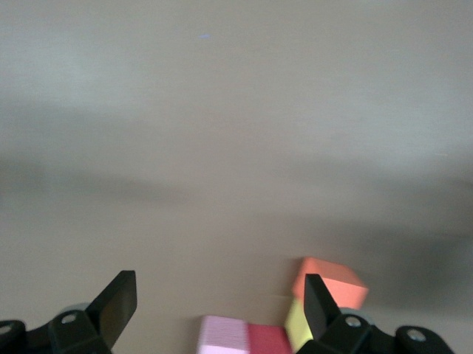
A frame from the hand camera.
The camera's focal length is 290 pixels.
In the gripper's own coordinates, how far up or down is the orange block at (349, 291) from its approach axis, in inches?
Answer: 3.8 in down
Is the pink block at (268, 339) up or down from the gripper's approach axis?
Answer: down
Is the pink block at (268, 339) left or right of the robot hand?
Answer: right
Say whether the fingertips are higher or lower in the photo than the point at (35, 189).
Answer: lower
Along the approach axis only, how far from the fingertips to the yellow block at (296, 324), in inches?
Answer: 9.2 in
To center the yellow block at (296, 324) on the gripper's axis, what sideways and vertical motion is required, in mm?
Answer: 93 mm right, then 168 mm down
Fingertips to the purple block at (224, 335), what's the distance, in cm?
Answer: 27.6 cm
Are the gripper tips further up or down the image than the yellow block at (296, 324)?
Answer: up
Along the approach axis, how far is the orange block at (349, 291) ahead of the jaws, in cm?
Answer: 18.8 cm
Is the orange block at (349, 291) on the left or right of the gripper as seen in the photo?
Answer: right
